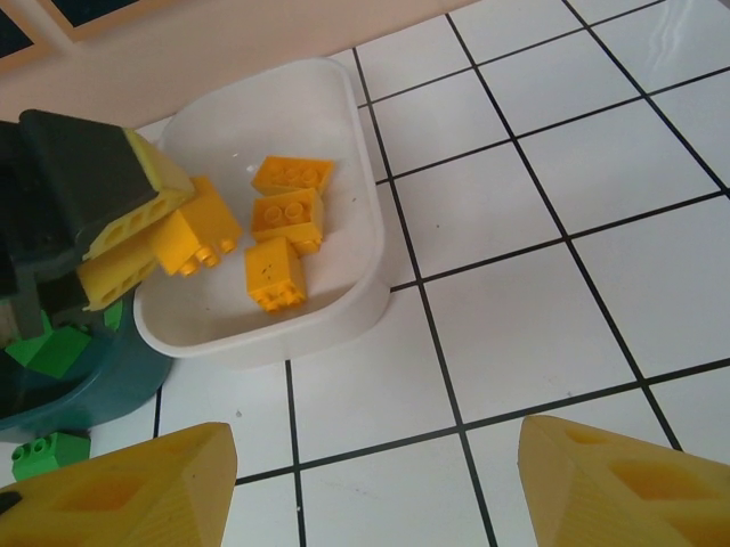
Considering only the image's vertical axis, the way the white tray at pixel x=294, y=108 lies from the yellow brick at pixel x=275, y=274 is up.
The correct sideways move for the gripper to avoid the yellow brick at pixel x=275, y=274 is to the right.
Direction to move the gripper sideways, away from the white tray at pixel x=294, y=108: right.
